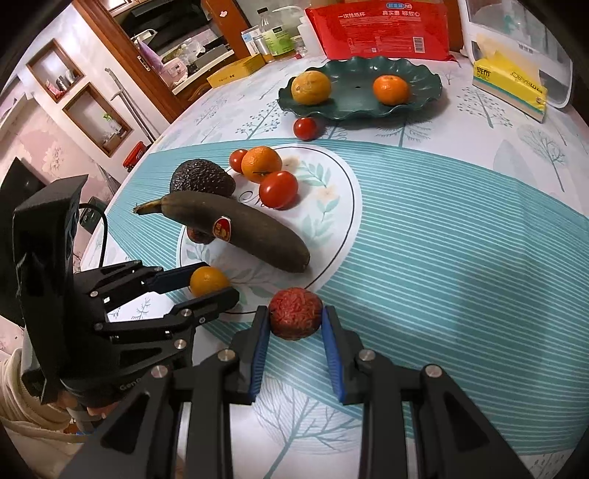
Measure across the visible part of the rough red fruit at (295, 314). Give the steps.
Real size ≈ 2.9 cm
Edges: (295, 287), (295, 339)
Size in pixels = 339 − 287 = 52 px
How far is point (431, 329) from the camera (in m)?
0.118
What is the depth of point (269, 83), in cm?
39.6
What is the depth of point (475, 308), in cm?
11.0
